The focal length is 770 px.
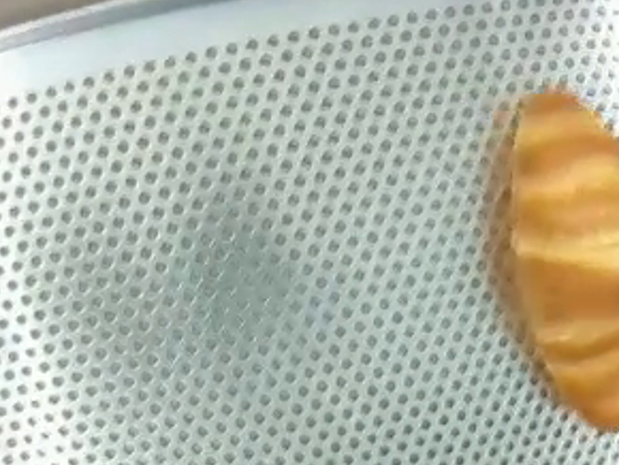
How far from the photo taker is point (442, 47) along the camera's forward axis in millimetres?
309

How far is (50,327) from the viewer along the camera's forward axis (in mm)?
300

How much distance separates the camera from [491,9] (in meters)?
0.31

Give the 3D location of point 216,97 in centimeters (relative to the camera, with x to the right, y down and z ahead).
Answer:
(-3.7, -5.4, 30.1)

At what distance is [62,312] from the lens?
303 millimetres

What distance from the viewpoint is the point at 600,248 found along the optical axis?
0.27 metres

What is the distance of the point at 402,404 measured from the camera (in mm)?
320

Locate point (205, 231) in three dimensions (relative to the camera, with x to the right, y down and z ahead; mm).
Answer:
(-41, -1, 305)

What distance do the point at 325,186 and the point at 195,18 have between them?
0.09 m

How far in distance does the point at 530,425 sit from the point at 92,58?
0.798ft

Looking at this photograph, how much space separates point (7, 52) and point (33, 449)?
163mm

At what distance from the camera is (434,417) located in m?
0.32

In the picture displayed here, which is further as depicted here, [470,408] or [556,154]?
[470,408]

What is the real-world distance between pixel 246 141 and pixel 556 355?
0.15 meters

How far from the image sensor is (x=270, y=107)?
0.30 meters

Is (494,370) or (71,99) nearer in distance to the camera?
(71,99)

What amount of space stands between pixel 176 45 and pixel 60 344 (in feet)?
0.42

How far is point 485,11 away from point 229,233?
14.1cm

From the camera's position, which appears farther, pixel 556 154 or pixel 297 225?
pixel 297 225

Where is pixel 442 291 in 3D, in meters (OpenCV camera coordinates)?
(0.056, 0.024, 0.319)

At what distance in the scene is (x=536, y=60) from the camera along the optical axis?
31.4 centimetres
